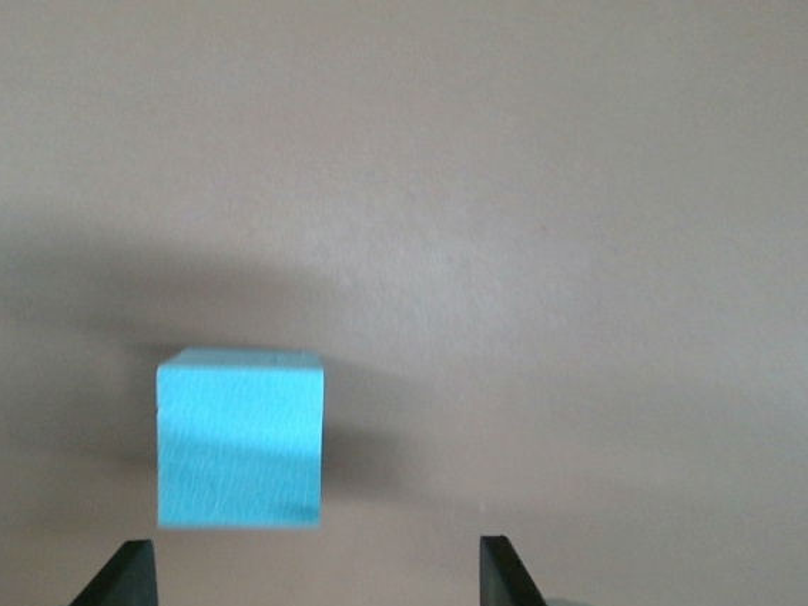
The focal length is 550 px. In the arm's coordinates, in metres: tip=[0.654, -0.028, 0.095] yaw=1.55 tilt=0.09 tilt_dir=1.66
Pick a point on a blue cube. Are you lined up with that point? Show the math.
Blue cube: pixel (240, 409)
Going straight down, the gripper lands at: (314, 495)
Gap right in the image ≈ -0.026 m
Gap up in the image ≈ 0.032 m
Image right, in the arm's axes = (cos(yaw), sin(yaw)) = (cos(1.55), sin(1.55)) = (0.021, 1.000)
Image up, in the arm's axes = (-sin(yaw), cos(yaw)) = (-1.000, 0.021)
Move = gap right × image right + gap up × image up = -0.026 × (0.021, 1.000) + 0.032 × (-1.000, 0.021) = (-0.033, -0.025) m
New position = tip + move = (0.654, -0.028) + (-0.033, -0.025) = (0.621, -0.053) m
Length of the move = √((-0.033)² + (-0.025)²) = 0.041 m
Lined up (within 0.02 m)? 0.041 ≥ 0.02, so no
